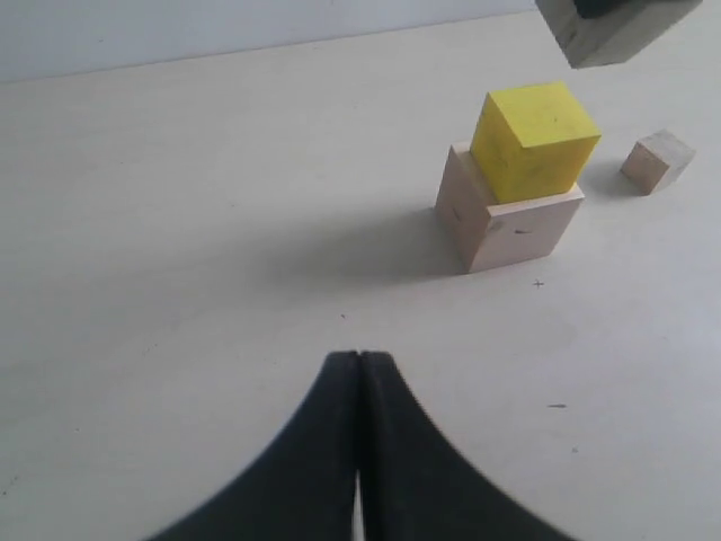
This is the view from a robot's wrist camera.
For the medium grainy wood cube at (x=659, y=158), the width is five centimetres.
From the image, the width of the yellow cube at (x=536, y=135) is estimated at nine centimetres.
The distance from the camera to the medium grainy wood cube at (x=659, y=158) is fifty-two centimetres.
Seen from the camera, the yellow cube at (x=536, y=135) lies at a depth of thirty-eight centimetres.
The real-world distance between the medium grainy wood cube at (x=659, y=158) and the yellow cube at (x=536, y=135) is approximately twenty-one centimetres.
